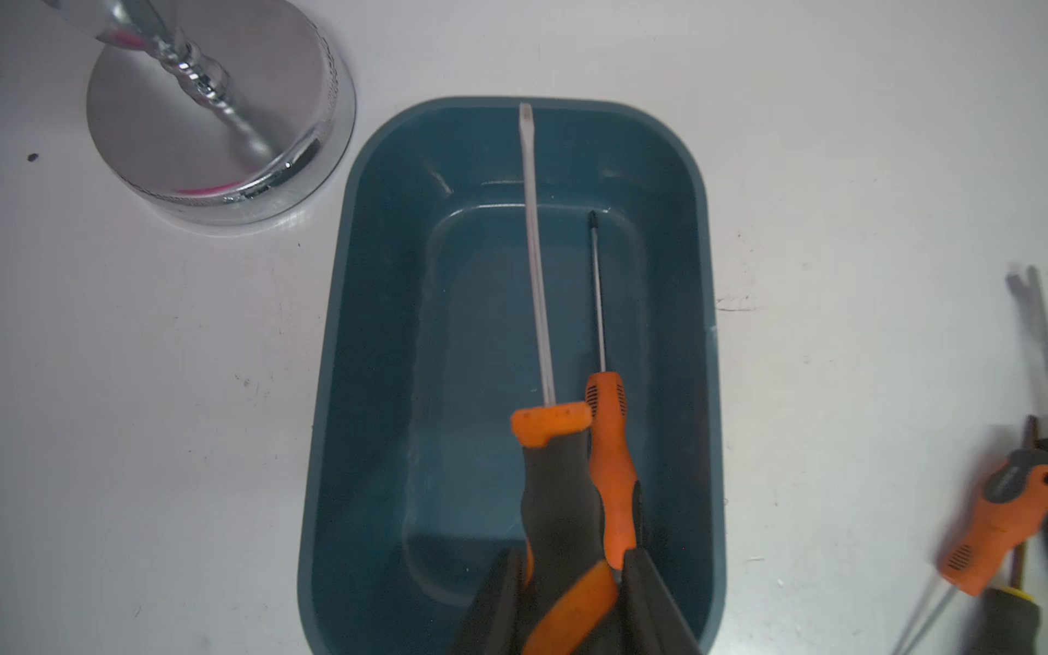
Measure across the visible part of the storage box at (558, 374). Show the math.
Actual size ~ 17.0 cm
Edge pixels: (320, 377), (718, 373)
Size in pixels = sqrt((718 - 320)**2 + (377 - 373)**2) = 398 px
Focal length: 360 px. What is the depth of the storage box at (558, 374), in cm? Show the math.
Depth = focal length * actual size / size in pixels = 360 * 17.0 / 398 = 15.4 cm
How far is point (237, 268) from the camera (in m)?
0.229
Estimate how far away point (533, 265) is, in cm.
22.8
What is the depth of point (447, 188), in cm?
22.4
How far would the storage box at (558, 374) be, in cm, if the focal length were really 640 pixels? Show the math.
Depth = focal length * actual size / size in pixels = 640 * 17.0 / 398 = 27.3 cm
